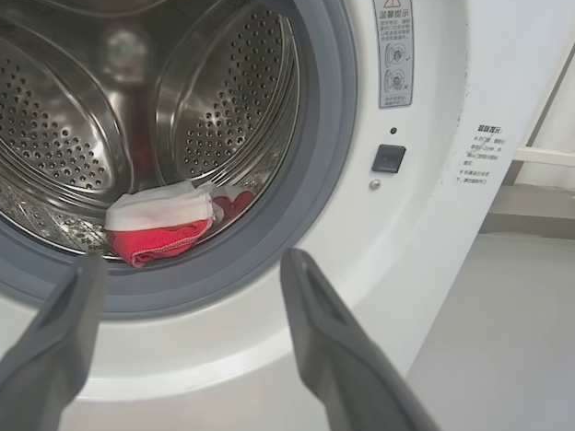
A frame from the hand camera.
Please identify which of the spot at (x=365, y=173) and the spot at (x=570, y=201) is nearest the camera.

spot at (x=365, y=173)

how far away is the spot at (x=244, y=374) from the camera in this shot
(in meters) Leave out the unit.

0.411

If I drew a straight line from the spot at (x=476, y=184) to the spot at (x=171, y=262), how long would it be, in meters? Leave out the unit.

0.255

